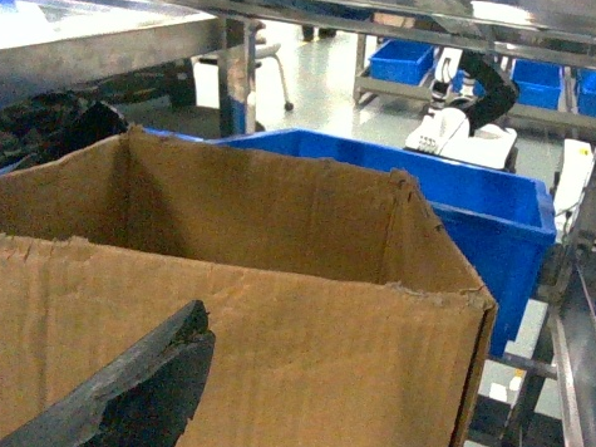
end effector approach offset of the box at (354, 317) = 0.116 metres
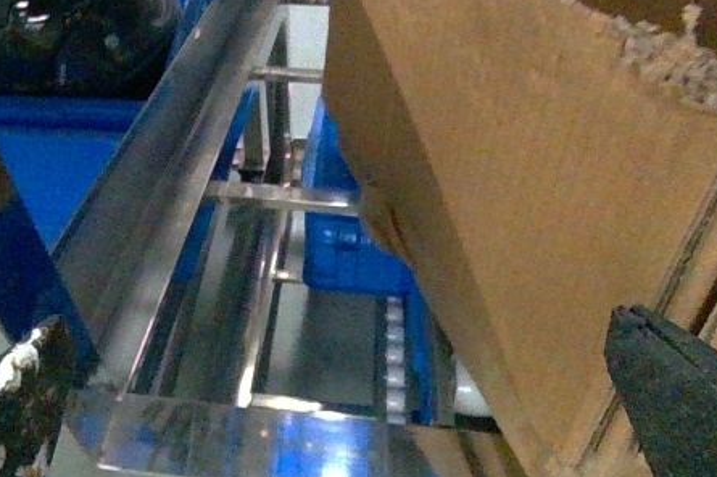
end effector approach offset of the box at (564, 165) = 0.106 metres
